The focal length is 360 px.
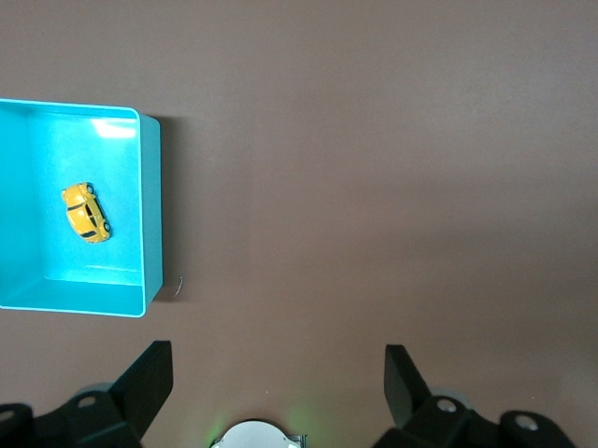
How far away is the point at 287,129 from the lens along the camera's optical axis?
0.609 m

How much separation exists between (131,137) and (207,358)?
43.4 cm

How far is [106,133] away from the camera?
609mm

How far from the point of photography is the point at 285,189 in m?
0.632

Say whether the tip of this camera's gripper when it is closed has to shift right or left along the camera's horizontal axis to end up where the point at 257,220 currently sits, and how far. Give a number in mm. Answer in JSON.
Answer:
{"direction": "left", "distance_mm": 69}

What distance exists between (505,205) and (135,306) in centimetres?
66.1

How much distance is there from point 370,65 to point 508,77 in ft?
0.755

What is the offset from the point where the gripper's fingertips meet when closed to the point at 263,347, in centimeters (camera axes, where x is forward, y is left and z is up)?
(53.6, 6.3, -17.0)

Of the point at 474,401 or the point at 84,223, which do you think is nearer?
the point at 84,223

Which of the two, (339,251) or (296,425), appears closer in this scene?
(339,251)

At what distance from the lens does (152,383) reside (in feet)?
0.433

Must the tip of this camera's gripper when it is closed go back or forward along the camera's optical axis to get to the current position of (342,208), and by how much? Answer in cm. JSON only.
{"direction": "forward", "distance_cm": 47.6}

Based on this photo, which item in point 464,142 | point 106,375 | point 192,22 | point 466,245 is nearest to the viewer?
point 192,22

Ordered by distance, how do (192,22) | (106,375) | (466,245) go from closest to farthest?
(192,22) → (466,245) → (106,375)

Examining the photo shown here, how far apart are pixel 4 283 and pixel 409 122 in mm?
705

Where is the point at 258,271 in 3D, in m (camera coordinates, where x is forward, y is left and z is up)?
(0.665, 0.080, -0.079)

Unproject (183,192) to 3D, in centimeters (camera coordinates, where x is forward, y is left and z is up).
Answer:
(63.3, 20.7, 6.2)

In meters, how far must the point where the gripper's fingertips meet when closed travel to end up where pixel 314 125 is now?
0.503

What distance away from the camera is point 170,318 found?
0.686 metres

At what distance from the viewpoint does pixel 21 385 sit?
716mm

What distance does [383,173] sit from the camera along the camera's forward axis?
24.67 inches

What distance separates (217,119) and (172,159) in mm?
103

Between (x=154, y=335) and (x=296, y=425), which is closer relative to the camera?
(x=154, y=335)

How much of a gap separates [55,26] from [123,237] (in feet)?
1.161

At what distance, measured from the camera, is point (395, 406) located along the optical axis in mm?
133

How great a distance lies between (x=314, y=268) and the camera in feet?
2.182

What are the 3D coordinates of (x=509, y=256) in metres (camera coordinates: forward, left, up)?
(0.662, -0.383, -0.052)
